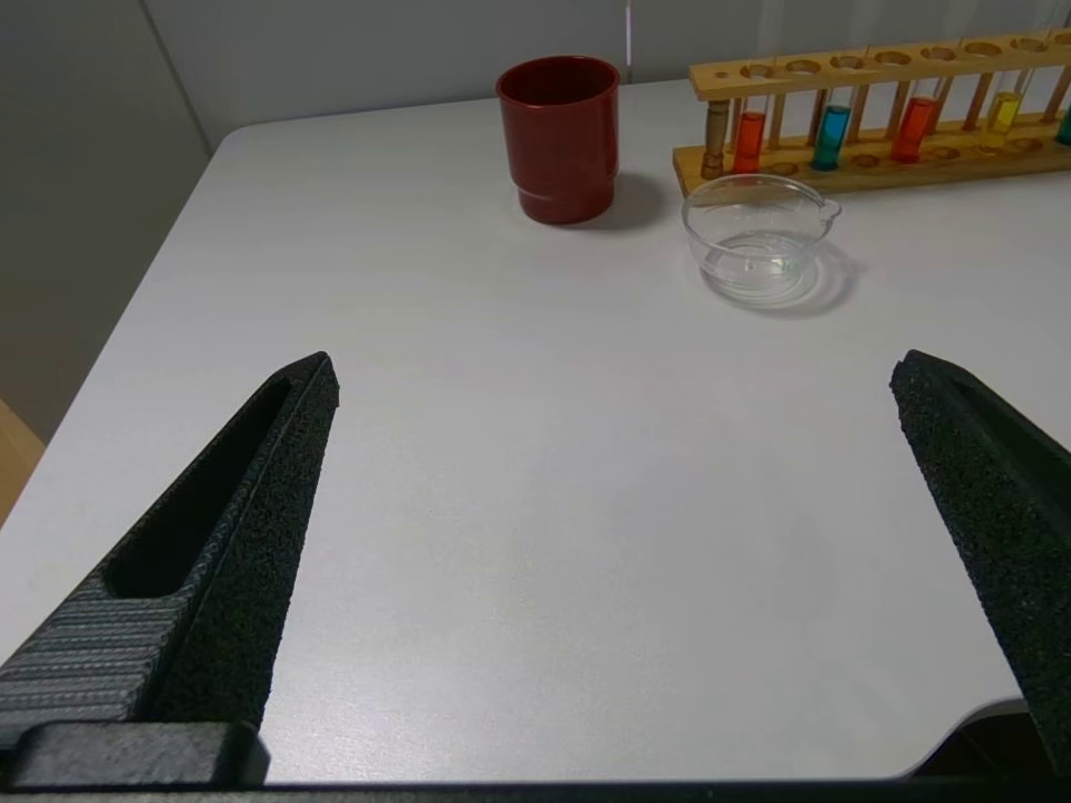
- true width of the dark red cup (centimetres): 7.3
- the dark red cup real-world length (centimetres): 11.4
